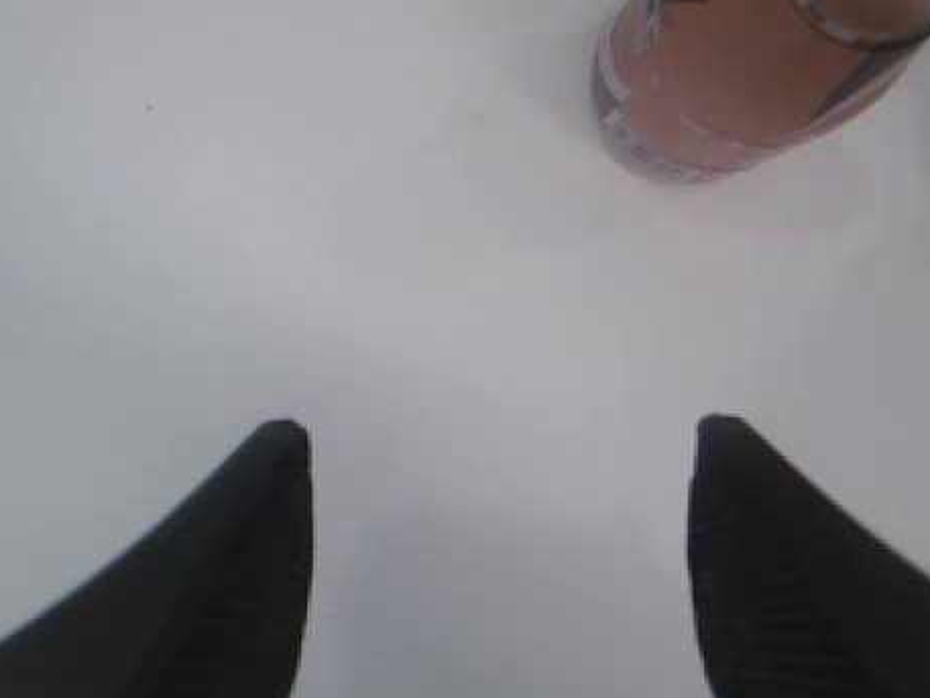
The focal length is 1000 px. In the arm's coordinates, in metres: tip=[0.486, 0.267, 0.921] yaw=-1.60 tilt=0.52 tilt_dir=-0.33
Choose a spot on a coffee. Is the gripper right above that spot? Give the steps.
Coffee: pixel (770, 17)
Going straight down, the gripper lands at: (398, 417)
Error right in the image: about 0.061 m
Error up in the image: about 0.082 m
Image right, in the arm's axes = (cos(yaw), sin(yaw)) = (cos(-1.60), sin(-1.60)) = (-0.029, -1.000)
Image up, in the arm's axes = (-sin(yaw), cos(yaw)) = (1.000, -0.029)
Move = error right * image right + error up * image up = 0.061 * (-0.029, -1.000) + 0.082 * (1.000, -0.029) = (0.080, -0.063) m
New position = tip + move = (0.486, 0.267) + (0.080, -0.063) = (0.566, 0.204) m
Distance to move = sqrt(0.080^2 + (-0.063)^2) = 0.102 m
Lined up (within 0.02 m)? 0.102 >= 0.02, so no
